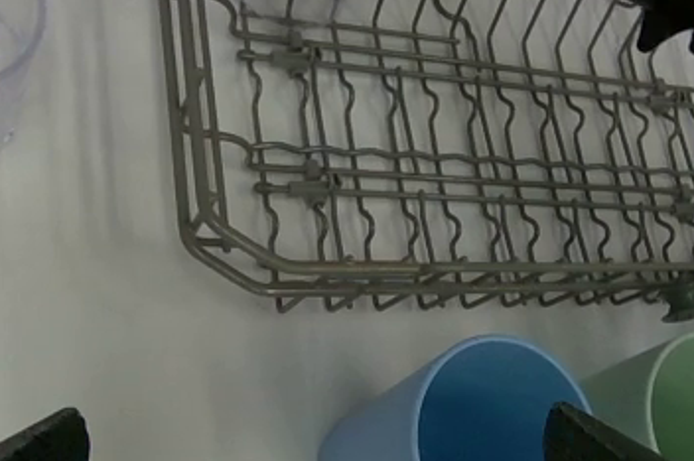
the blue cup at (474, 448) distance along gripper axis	11.1 cm.
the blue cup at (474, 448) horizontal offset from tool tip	Right 7.8 cm.
